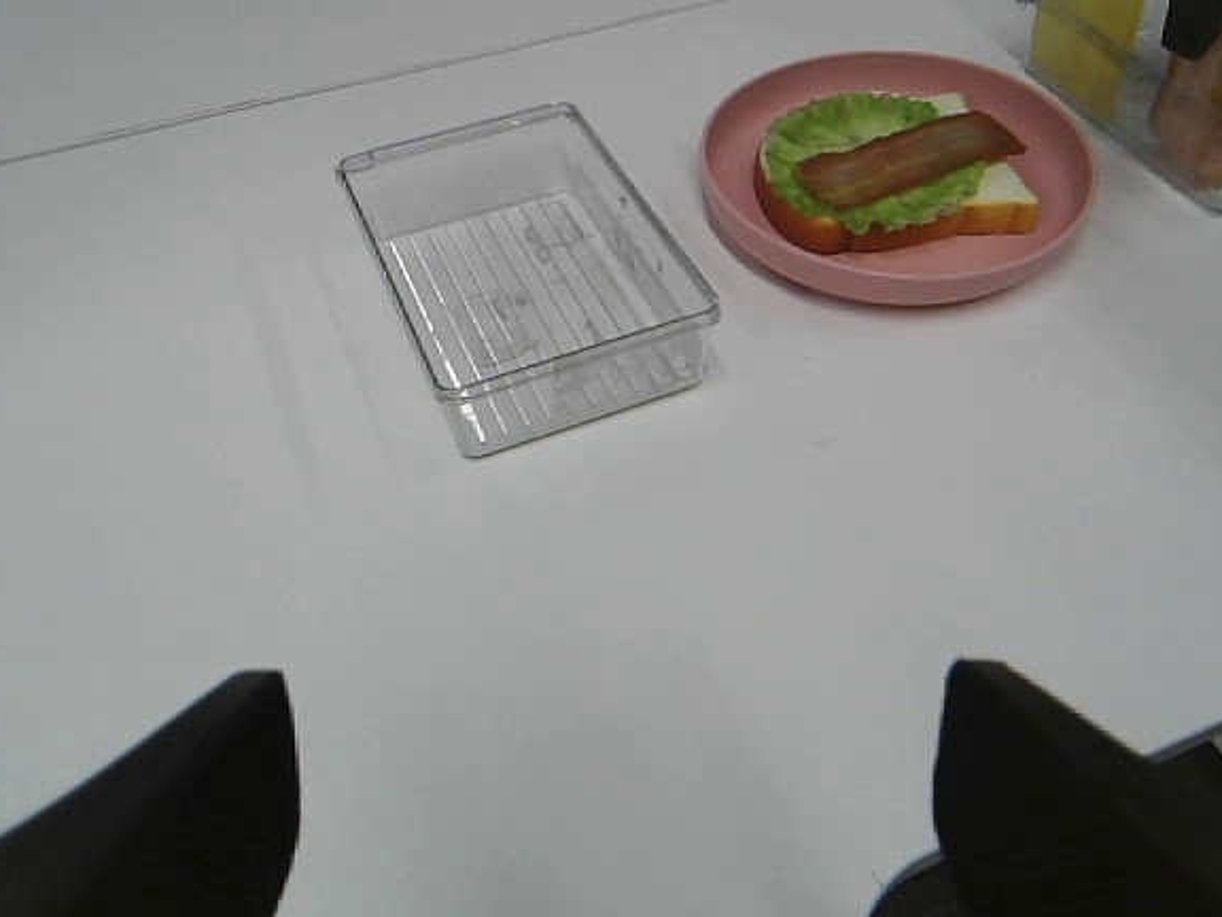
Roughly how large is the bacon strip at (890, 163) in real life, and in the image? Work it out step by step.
Physical size ≈ 11.6 cm
Opposite edges: (806, 189), (1003, 129)
Size in pixels = √((1003 - 806)² + (189 - 129)²) = 206 px
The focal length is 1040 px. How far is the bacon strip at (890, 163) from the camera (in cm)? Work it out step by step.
Depth = focal length × physical size / size in pixels = 1040 × 11.6 / 206 = 58.6 cm
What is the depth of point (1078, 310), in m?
0.526
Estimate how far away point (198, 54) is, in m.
0.716
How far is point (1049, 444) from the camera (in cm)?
46.9
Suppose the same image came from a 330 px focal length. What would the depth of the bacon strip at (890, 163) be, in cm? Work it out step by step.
Depth = focal length × physical size / size in pixels = 330 × 11.6 / 206 = 18.6 cm
